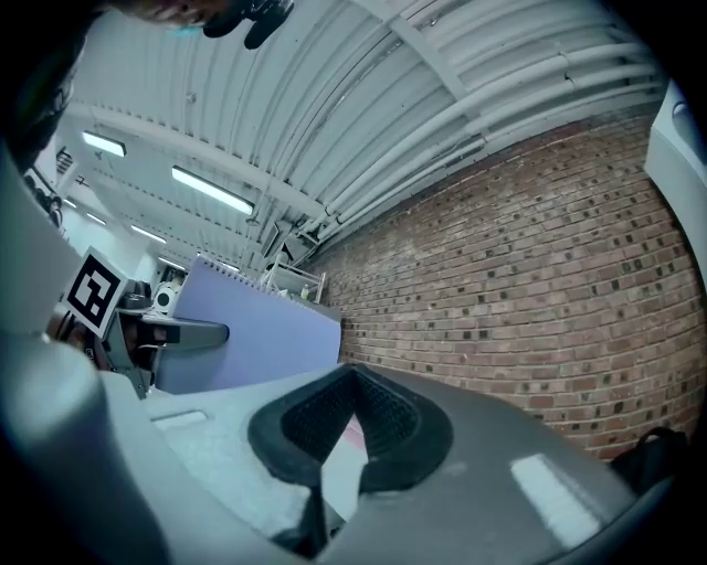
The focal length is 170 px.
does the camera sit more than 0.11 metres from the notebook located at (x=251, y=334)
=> Yes.
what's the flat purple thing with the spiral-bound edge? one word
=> notebook
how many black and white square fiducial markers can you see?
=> just one
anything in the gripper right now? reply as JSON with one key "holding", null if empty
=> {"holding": null}
